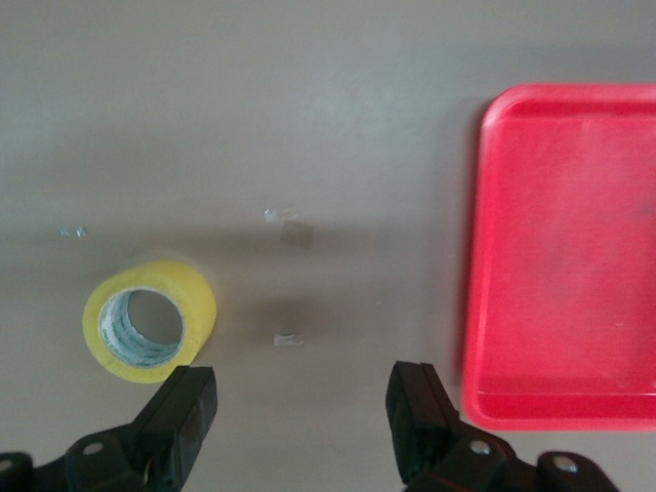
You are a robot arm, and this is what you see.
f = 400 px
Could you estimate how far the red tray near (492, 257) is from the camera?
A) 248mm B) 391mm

B) 391mm

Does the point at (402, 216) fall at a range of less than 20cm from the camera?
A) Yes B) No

B) No

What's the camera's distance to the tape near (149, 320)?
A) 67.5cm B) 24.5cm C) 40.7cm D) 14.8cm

C) 40.7cm

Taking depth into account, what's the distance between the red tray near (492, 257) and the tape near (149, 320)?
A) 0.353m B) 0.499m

A) 0.353m

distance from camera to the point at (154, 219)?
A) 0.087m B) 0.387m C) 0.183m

B) 0.387m

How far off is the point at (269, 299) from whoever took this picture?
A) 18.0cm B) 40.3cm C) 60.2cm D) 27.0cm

B) 40.3cm

